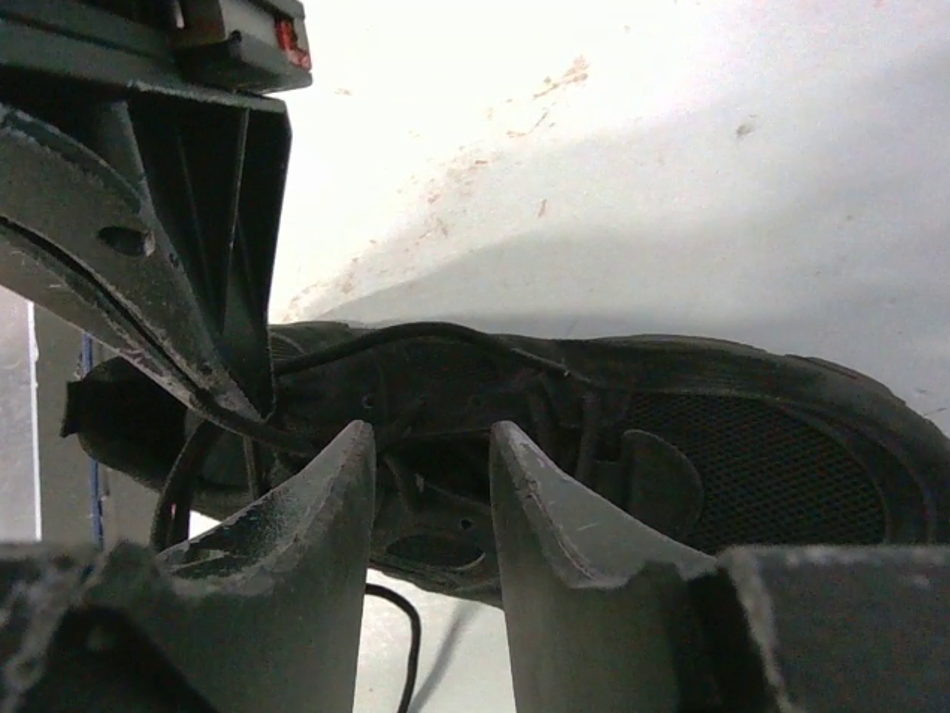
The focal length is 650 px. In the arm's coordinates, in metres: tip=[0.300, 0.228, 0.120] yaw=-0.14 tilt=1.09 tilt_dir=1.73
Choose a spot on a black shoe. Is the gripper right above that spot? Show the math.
Black shoe: pixel (746, 444)
Going straight down, the gripper lands at: (484, 437)
Gap right in the image ≈ 0.063 m
Gap up in the image ≈ -0.002 m
Image right, in the arm's axes = (cos(yaw), sin(yaw)) = (cos(-0.14), sin(-0.14)) = (0.990, -0.140)
Image up, in the arm's axes = (-sin(yaw), cos(yaw)) = (0.140, 0.990)
Move = gap right · image right + gap up · image up = 0.063 · (0.990, -0.140) + (-0.002) · (0.140, 0.990) = (0.062, -0.011) m
New position = tip + move = (0.300, 0.228) + (0.062, -0.011) = (0.362, 0.217) m
Length of the move = √(0.062² + (-0.011)²) = 0.063 m
Lined up (within 0.02 m)? 0.063 ≥ 0.02, so no
